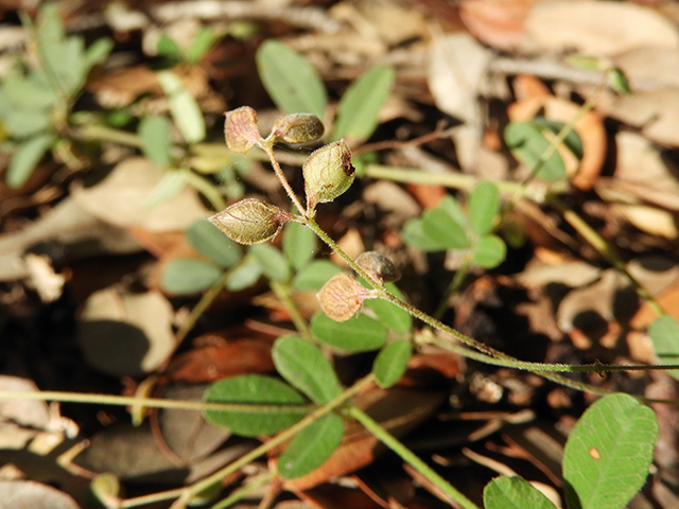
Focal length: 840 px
By how much does the camera's distance to the slender green stem at (604,250) exceed its distance to the seed pod at (250,221) (mm)? Answer in a sentence. The slender green stem at (604,250) is farther from the camera than the seed pod at (250,221) by 36 millimetres.
How far back from the lens is the green leaf at (254,396) (mm)? Answer in a sentence. Relative to the camera, the green leaf at (254,396) sits at a depth of 101 millimetres.
Is distance camera to the spot at (117,345) smaller than 200 millimetres? Yes or no? Yes.
Which is the far one, the brown dead leaf at (362,442) or the reddish seed pod at (328,173)? Answer in a sentence. Comparing the brown dead leaf at (362,442) with the reddish seed pod at (328,173), the object at greater depth is the brown dead leaf.
Give me the depth of the dry fallen leaf at (135,198). (in mm) Answer in a sentence. In this image, the depth of the dry fallen leaf at (135,198) is roughly 132 millimetres.
